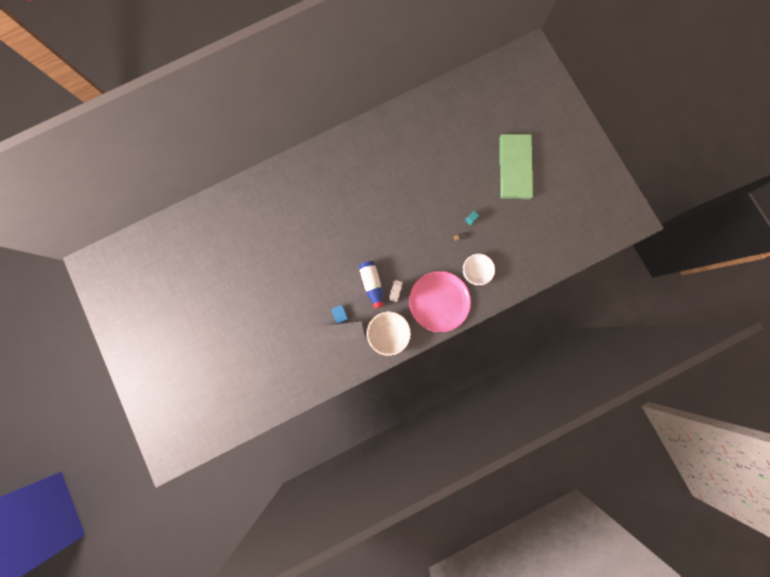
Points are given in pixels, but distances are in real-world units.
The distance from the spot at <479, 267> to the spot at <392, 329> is 31.7 centimeters.
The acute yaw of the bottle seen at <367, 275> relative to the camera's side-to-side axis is 74 degrees.
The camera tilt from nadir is 7 degrees.
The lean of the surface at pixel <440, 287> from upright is 90 degrees.
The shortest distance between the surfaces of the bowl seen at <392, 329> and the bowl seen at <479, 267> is 21.5 centimeters.
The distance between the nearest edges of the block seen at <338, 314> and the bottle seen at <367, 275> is 8.0 centimeters.
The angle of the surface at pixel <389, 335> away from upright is 89 degrees.
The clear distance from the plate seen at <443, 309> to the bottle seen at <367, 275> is 7.4 centimeters.
